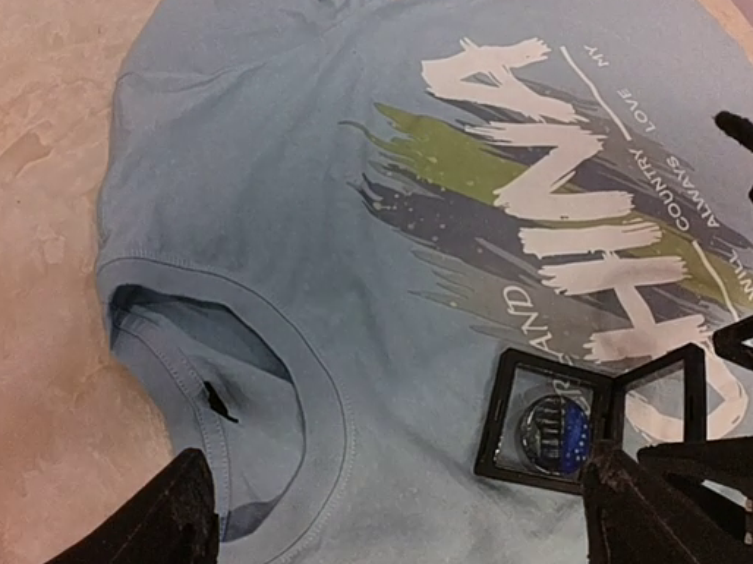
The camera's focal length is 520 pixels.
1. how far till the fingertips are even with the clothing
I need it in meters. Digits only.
0.219
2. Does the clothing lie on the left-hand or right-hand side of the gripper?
left
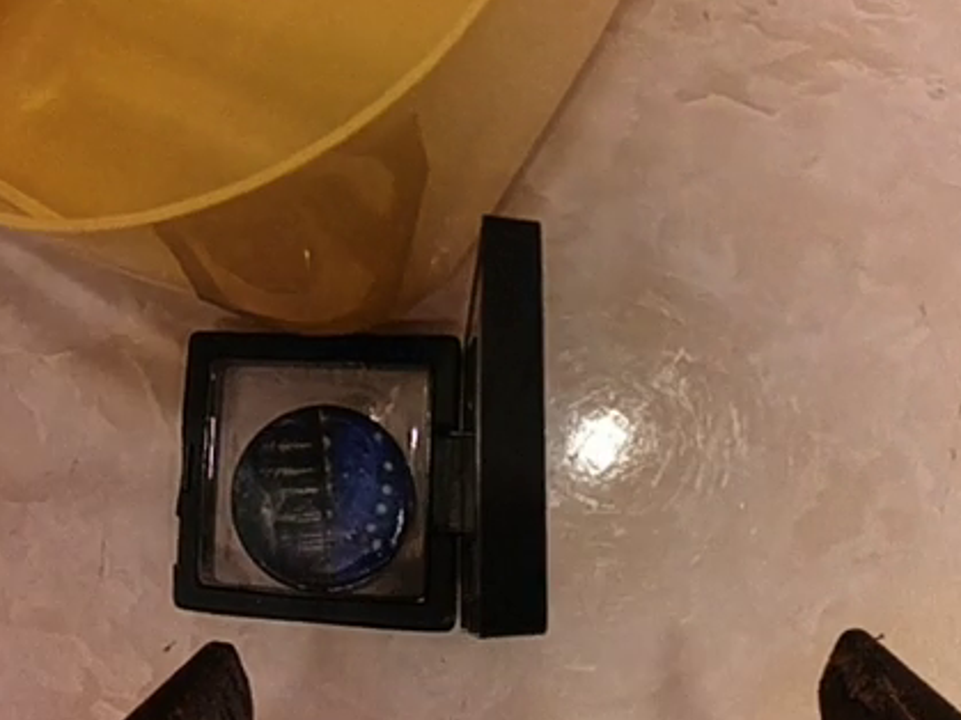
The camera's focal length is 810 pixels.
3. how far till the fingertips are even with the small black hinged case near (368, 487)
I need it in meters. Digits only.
0.077
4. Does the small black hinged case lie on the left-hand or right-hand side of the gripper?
left
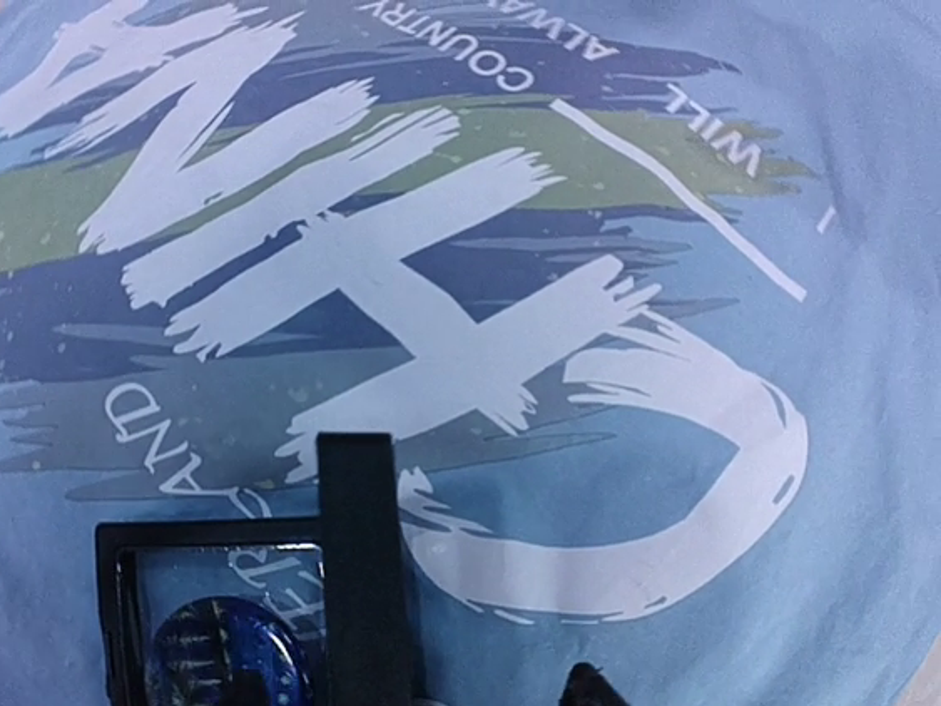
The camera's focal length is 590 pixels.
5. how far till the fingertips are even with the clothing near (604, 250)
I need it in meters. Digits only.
0.092
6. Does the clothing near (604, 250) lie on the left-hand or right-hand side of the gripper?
right
